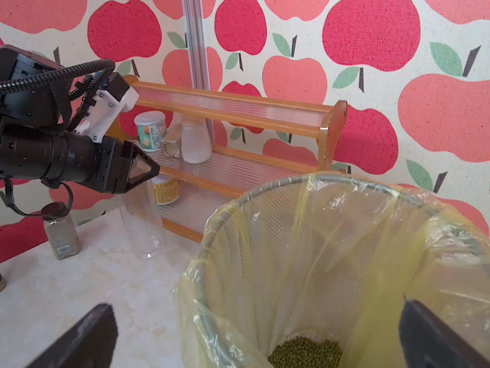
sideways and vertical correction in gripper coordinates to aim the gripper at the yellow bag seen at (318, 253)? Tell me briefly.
The gripper should go 2.9 inches right and 6.7 inches down.
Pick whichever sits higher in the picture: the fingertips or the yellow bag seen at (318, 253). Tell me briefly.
In the picture, the yellow bag seen at (318, 253) appears higher than the fingertips.
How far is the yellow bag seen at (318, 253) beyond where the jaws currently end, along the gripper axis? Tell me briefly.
I'd say 7.9 inches.
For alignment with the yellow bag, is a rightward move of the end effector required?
yep
